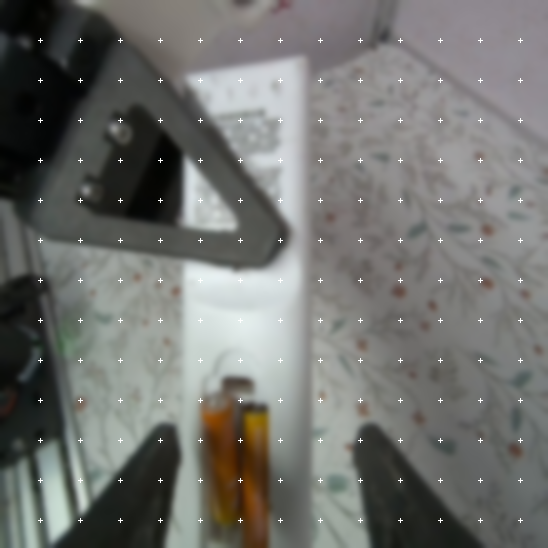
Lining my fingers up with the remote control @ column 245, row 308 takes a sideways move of 0.6 centimeters left.
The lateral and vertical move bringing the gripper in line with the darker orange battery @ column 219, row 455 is 1.5 centimeters left and 1.1 centimeters down.
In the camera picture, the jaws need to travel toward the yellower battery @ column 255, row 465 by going down.
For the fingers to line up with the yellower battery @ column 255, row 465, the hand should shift 0.3 centimeters left.
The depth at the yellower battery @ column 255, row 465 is 10.2 centimeters.
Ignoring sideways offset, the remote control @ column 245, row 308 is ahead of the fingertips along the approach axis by 2.8 centimeters.
